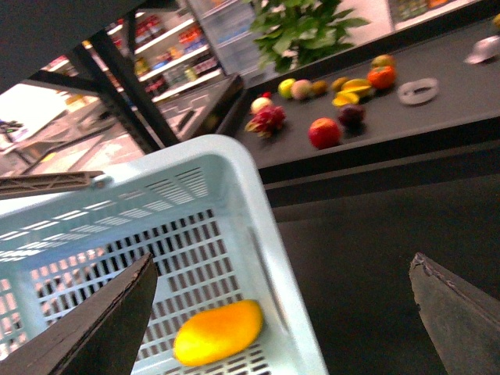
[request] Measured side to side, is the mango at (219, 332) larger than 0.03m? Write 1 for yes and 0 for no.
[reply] 1
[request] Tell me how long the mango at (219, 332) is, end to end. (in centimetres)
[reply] 12.1
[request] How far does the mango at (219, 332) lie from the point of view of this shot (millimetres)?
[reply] 387
